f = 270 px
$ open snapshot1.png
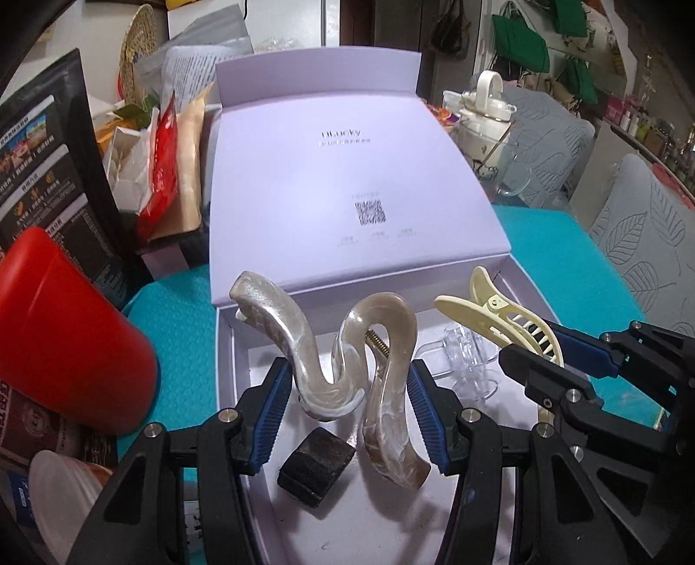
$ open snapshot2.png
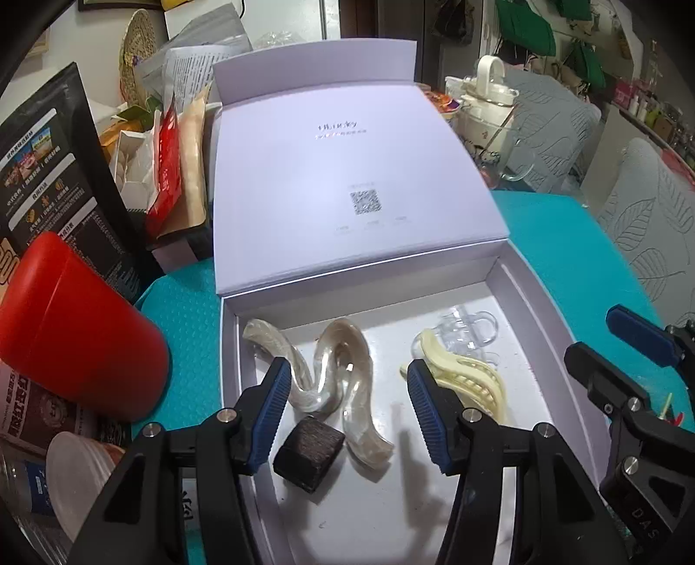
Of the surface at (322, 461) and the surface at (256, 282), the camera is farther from the surface at (256, 282).
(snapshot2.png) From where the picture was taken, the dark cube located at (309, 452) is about 121 millimeters away.
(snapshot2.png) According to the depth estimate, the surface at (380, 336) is 201 millimeters from the camera.
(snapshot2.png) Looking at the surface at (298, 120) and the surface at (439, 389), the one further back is the surface at (298, 120).
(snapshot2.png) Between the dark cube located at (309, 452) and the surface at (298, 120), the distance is 256 millimeters.
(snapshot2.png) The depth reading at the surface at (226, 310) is 162 millimeters.
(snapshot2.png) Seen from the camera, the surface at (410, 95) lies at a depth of 224 millimeters.
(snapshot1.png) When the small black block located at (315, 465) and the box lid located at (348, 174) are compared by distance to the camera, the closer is the small black block.
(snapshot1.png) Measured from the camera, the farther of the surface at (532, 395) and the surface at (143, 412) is the surface at (143, 412).
